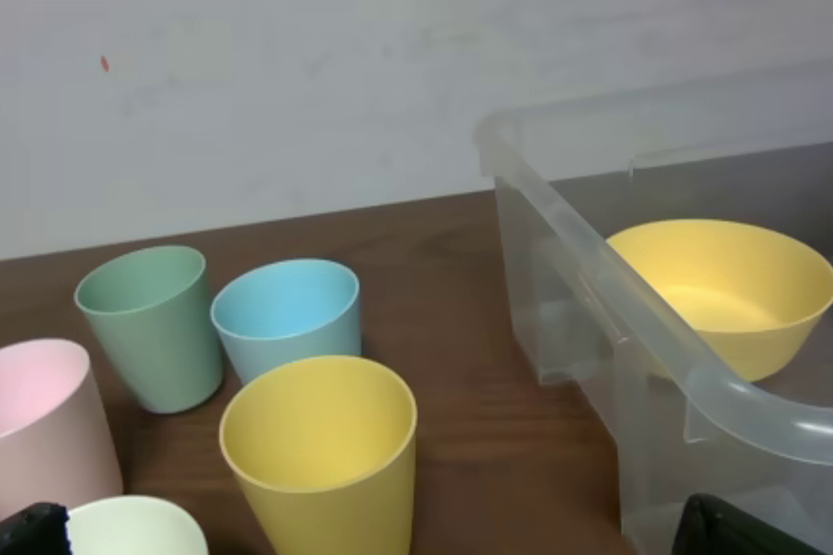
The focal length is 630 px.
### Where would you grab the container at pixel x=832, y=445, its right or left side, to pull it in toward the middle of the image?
Left.

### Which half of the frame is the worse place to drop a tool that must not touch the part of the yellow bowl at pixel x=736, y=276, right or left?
Right.

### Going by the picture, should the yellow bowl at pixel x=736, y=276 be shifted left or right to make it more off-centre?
Right.

